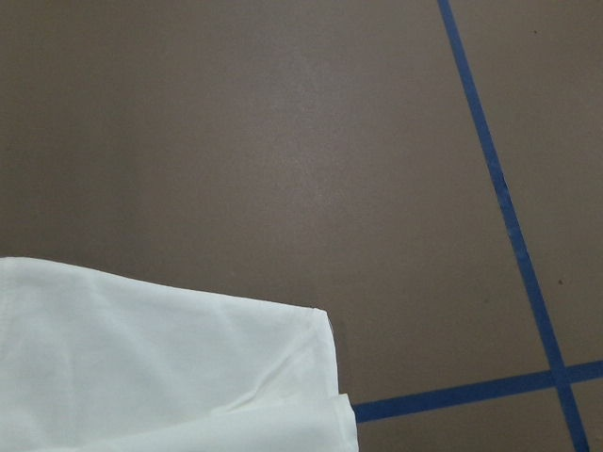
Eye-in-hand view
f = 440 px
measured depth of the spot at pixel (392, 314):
0.268 meters
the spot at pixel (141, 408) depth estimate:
0.234 meters
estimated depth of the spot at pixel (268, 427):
0.231 meters
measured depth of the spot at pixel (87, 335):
0.243 meters
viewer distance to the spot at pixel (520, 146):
0.323 meters
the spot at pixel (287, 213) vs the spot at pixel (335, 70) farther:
the spot at pixel (335, 70)
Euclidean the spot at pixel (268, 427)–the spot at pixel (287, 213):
0.126 meters
